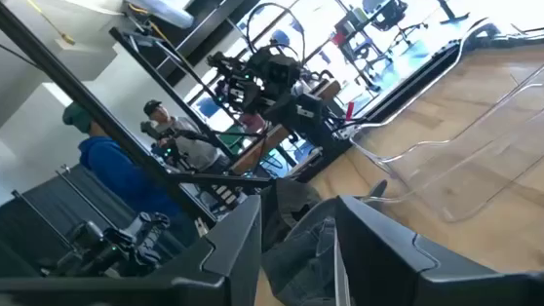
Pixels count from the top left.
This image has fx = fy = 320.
The spot at (366, 159) appears at a camera distance of 62.8 cm.
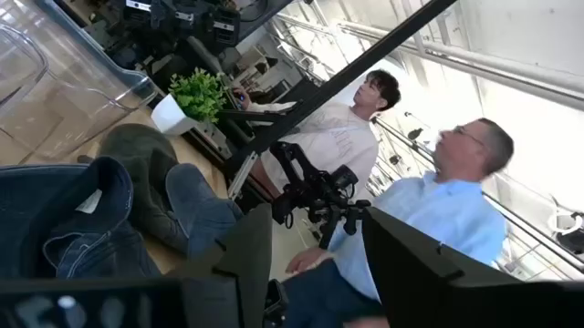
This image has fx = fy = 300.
The spot at (223, 305) appears at a camera distance of 5.1 cm.
